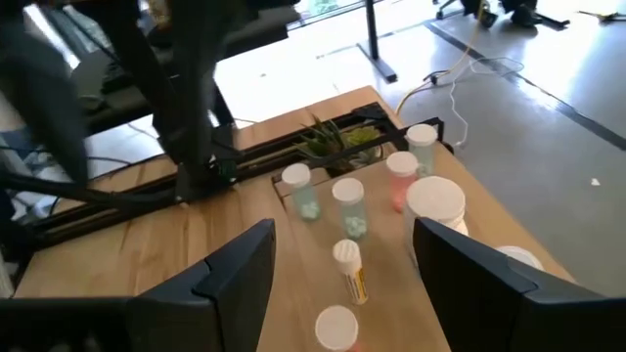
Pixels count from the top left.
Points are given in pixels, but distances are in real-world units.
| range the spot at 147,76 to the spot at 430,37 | 2.7 meters |
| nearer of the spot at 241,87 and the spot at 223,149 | The spot at 223,149 |
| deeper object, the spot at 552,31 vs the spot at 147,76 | The spot at 552,31 |
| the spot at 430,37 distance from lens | 2.6 meters |
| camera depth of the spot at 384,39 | 2.8 meters |
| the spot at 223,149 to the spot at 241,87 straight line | 2.3 meters |
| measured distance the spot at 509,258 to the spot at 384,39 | 3.0 meters |
